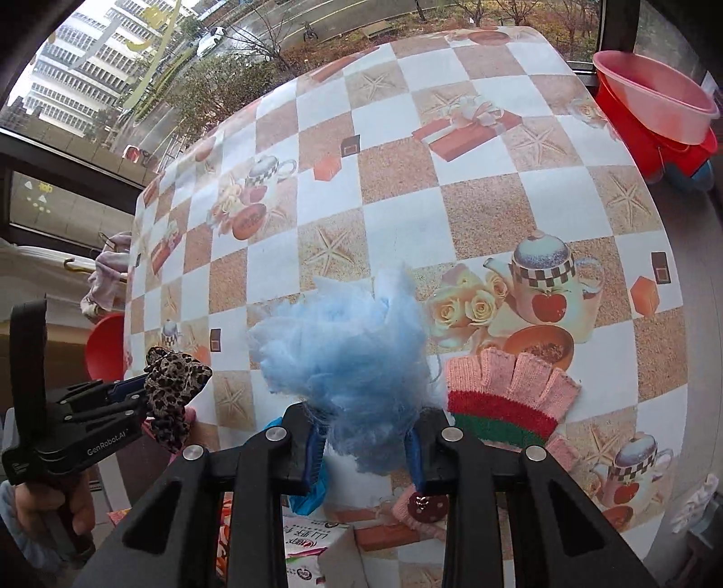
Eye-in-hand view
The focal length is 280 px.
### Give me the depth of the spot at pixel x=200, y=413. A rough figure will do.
0.28 meters

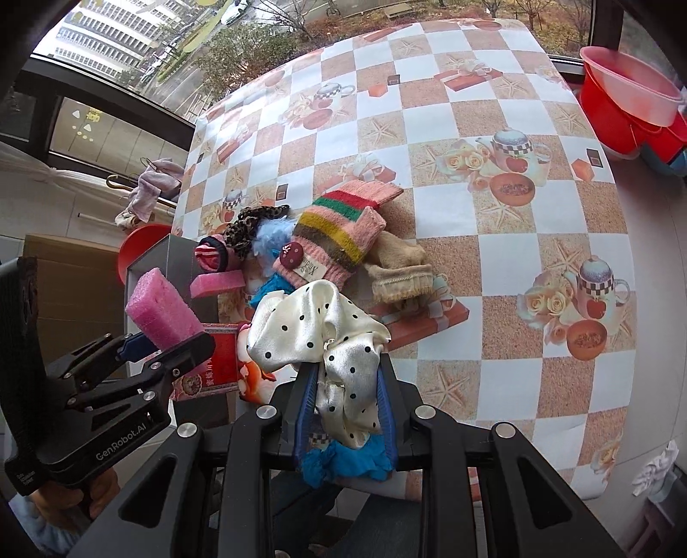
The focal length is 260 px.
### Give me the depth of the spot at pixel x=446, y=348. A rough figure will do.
0.25 meters

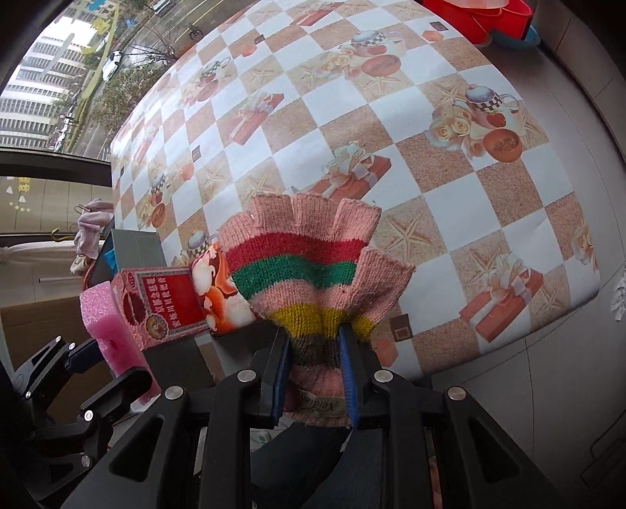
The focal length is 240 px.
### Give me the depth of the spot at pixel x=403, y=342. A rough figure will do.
0.23 meters

